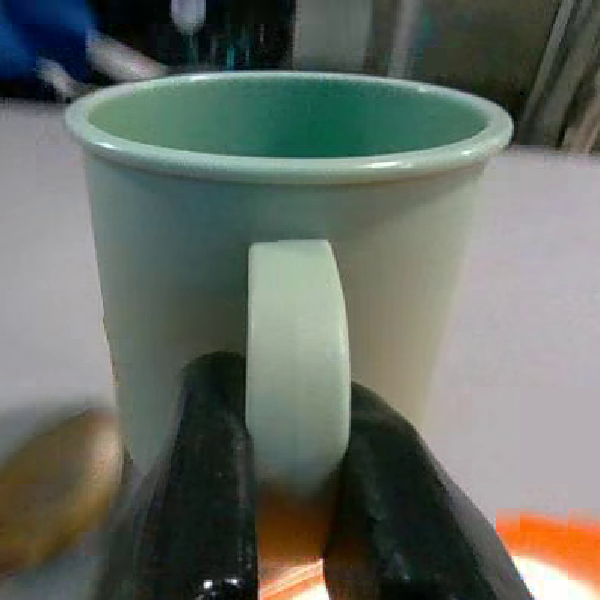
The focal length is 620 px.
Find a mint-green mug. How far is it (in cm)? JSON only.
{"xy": [281, 215], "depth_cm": 9.7}
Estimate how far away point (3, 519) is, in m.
0.181
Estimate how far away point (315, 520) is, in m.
0.074
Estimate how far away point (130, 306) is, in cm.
12.5
